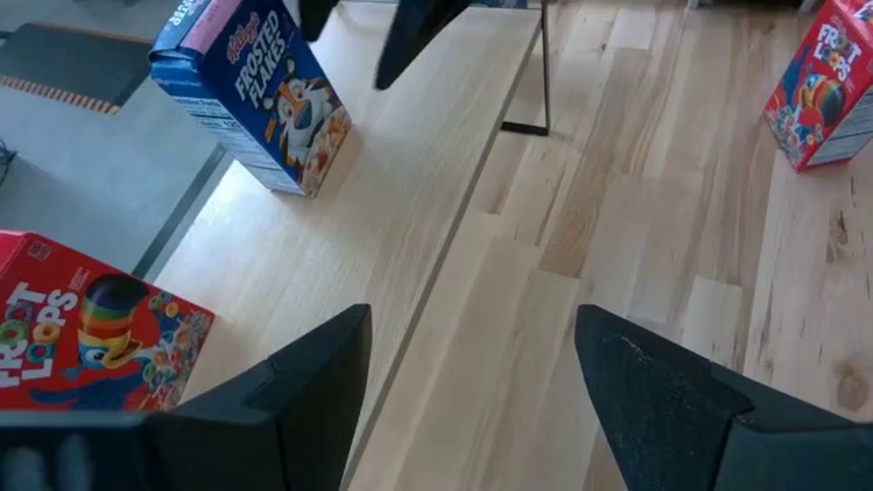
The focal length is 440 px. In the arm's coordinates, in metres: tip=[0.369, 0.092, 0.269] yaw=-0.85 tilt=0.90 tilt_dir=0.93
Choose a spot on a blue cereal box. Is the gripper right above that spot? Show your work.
Blue cereal box: pixel (235, 66)
Spot straight below the gripper: (545, 447)
Error right in the picture ≈ -0.124 m
Error up in the picture ≈ 0.160 m
Picture right, in the arm's axes = (cos(yaw), sin(yaw)) = (cos(-0.85), sin(-0.85)) = (0.660, -0.751)
Picture up, in the arm's axes = (-sin(yaw), cos(yaw)) = (0.751, 0.660)
Move = error right · picture right + error up · picture up = -0.124 · (0.660, -0.751) + 0.160 · (0.751, 0.660) = (0.038, 0.199) m
Goal = tip + move = (0.369, 0.092) + (0.038, 0.199) = (0.407, 0.291) m
Distance to move = √(0.038² + 0.199²) = 0.203 m
Lined up (within 0.02 m)? 0.203 ≥ 0.02, so no
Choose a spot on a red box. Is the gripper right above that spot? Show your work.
Red box: pixel (101, 336)
Spot straight below the gripper: (545, 447)
Error right in the picture ≈ -0.201 m
Error up in the picture ≈ 0.035 m
Picture right, in the arm's axes = (cos(yaw), sin(yaw)) = (cos(-0.85), sin(-0.85)) = (0.660, -0.751)
Picture up, in the arm's axes = (-sin(yaw), cos(yaw)) = (0.751, 0.660)
Move = error right · picture right + error up · picture up = -0.201 · (0.660, -0.751) + 0.035 · (0.751, 0.660) = (-0.106, 0.174) m
Goal = tip + move = (0.369, 0.092) + (-0.106, 0.174) = (0.263, 0.266) m
Distance to move = √((-0.106)² + 0.174²) = 0.204 m
Lined up (within 0.02 m)? 0.204 ≥ 0.02, so no
